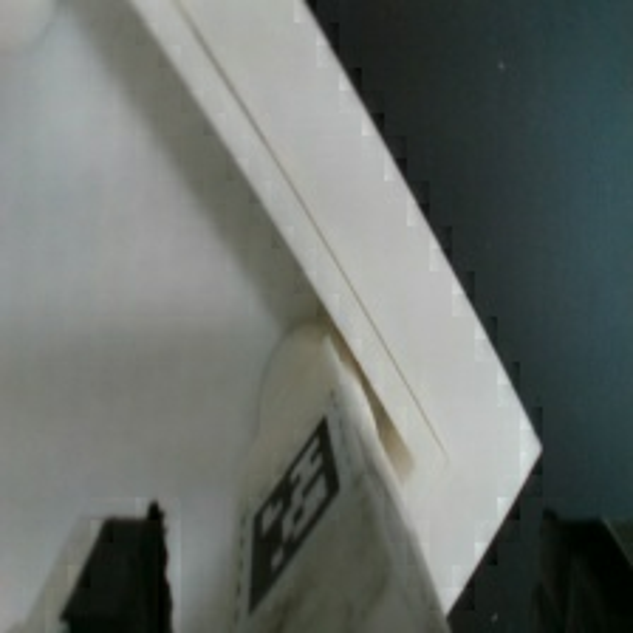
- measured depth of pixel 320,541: 7.3 cm
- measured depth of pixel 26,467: 13.8 cm
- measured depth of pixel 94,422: 13.8 cm
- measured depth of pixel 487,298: 15.2 cm
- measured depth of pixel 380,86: 13.9 cm
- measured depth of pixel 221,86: 10.5 cm
